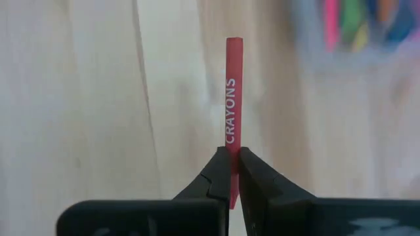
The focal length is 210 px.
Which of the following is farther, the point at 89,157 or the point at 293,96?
the point at 293,96

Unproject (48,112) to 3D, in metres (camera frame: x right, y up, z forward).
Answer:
(-0.104, 0.005, 0.135)

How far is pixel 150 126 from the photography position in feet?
0.490

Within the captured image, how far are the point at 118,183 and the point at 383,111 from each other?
0.236 metres

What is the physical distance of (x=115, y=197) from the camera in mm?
144

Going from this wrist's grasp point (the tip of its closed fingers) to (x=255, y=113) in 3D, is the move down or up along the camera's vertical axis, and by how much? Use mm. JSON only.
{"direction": "up", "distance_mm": 23}

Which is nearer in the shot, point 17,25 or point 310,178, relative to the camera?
point 17,25

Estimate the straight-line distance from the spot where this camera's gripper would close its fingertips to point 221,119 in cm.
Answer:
5.5

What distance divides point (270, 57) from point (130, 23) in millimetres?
107

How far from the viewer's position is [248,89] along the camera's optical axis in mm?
166

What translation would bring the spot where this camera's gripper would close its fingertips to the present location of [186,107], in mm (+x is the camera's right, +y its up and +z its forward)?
(-28, 28, 46)

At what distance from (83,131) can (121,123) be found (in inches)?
0.97

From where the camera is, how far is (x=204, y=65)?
0.158 metres

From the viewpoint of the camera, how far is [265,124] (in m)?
0.169

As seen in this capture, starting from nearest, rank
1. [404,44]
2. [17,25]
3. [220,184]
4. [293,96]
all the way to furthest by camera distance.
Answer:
[220,184]
[17,25]
[293,96]
[404,44]

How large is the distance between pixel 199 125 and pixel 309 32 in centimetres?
12.2

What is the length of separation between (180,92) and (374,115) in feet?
0.584

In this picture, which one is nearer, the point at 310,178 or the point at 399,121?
the point at 310,178

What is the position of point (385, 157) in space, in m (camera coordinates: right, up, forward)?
(0.163, -0.035, 0.197)

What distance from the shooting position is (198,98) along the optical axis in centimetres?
15.7

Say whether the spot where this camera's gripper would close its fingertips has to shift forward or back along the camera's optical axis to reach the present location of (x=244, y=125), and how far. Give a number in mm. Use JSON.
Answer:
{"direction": "forward", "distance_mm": 56}

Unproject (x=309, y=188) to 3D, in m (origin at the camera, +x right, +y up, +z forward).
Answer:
(0.084, -0.058, 0.179)

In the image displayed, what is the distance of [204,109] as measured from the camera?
0.158m

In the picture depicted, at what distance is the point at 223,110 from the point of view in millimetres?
161

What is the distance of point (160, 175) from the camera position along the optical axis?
0.151m

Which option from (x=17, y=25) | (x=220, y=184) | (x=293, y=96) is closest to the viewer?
(x=220, y=184)

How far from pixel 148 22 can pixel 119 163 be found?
10.1cm
